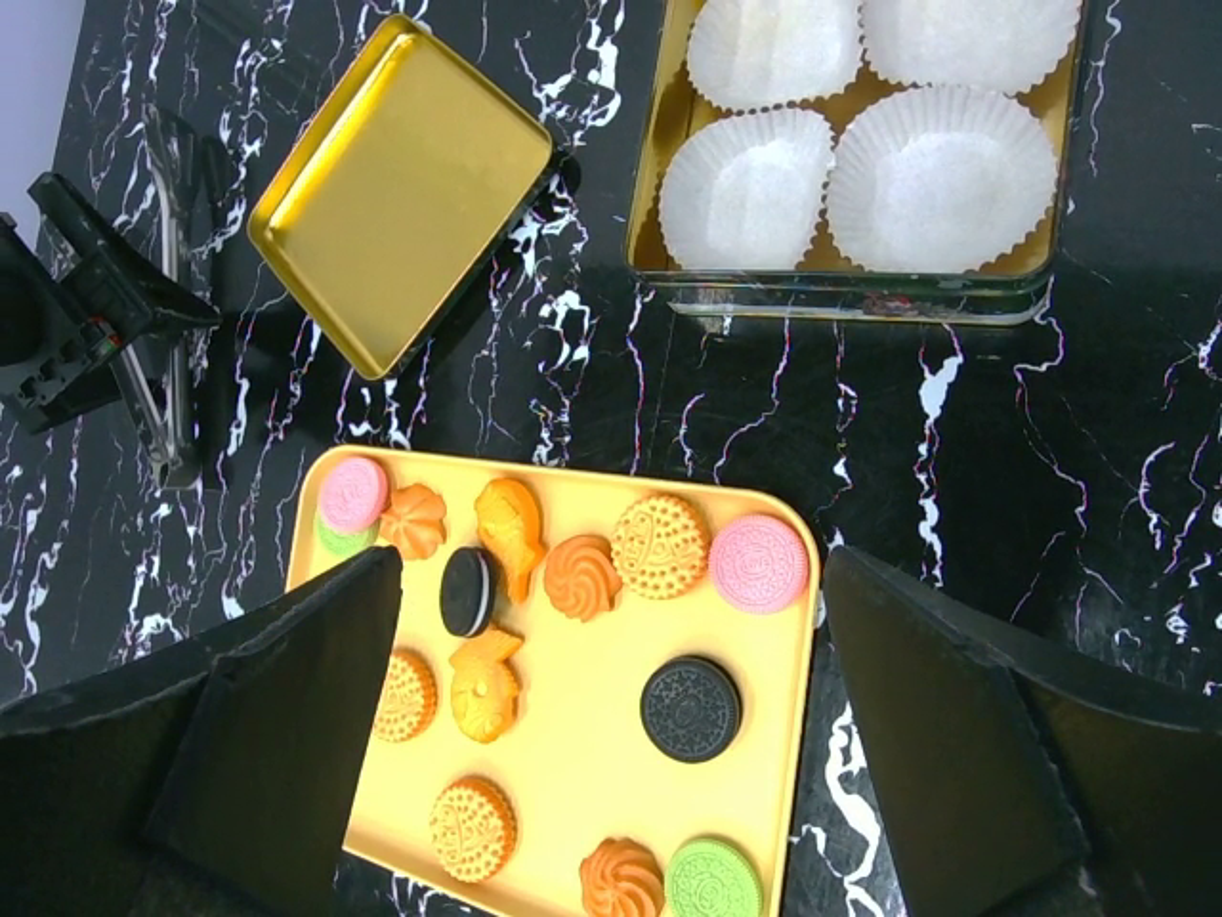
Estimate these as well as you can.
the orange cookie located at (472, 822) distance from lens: 37.3 cm
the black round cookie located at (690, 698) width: 4.4 cm
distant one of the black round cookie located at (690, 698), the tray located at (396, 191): the tray
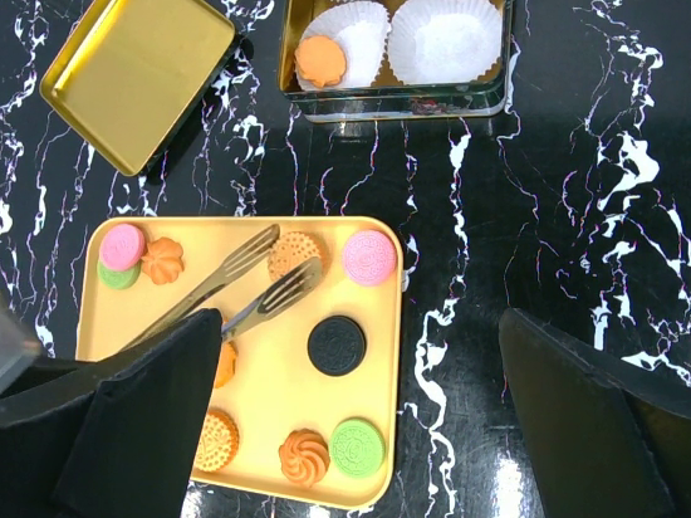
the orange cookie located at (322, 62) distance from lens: 40.0 cm
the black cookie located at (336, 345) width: 4.6 cm
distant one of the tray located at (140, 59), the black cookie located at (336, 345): the tray
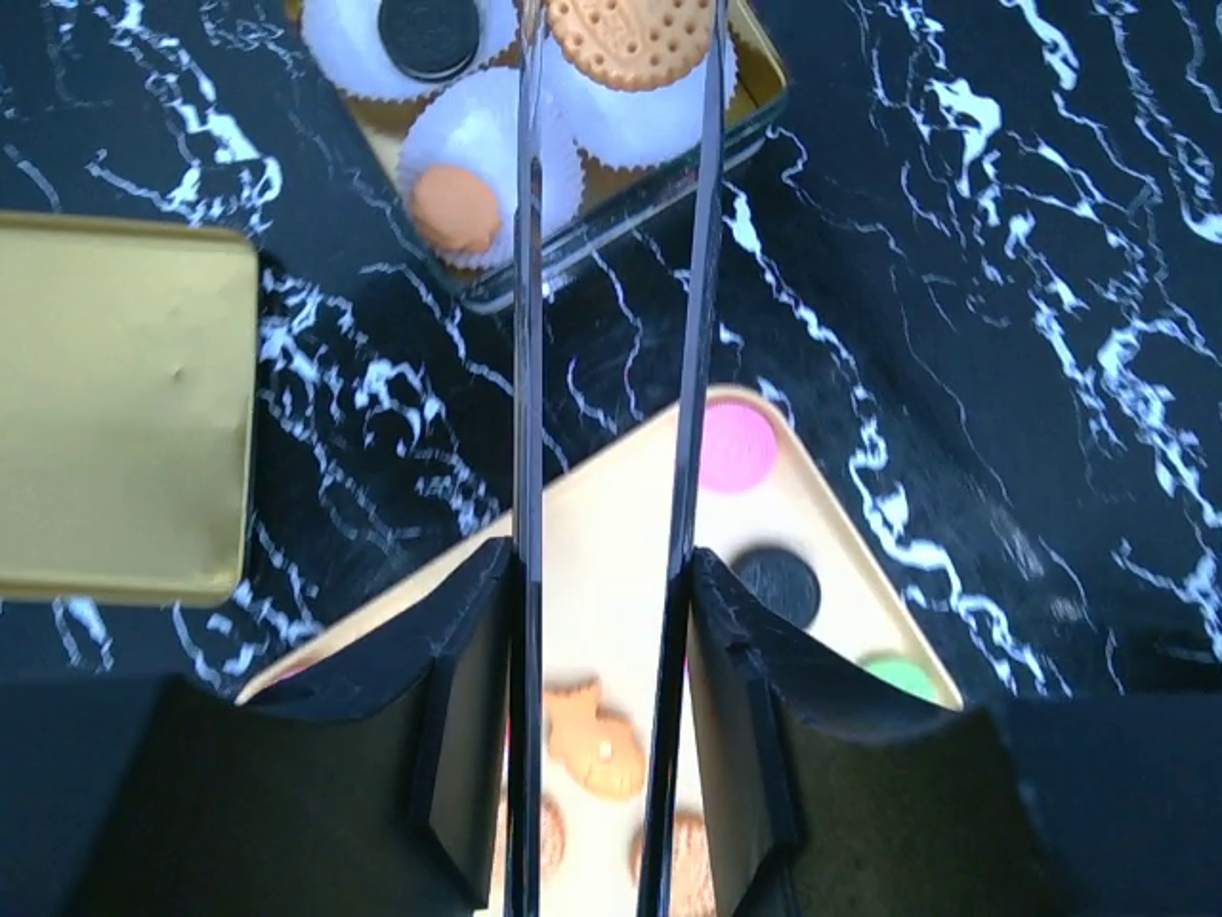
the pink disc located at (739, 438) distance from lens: 35.2 cm
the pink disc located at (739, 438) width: 3.5 cm
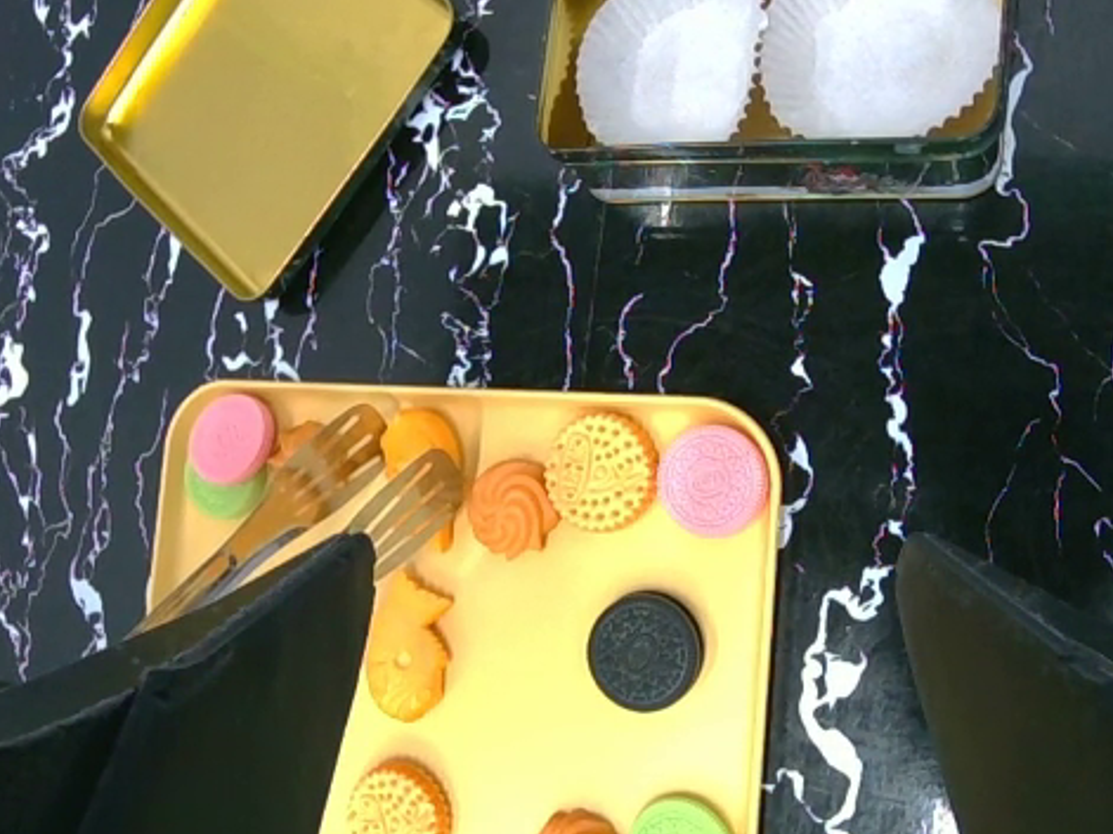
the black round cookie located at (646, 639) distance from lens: 36.1 cm
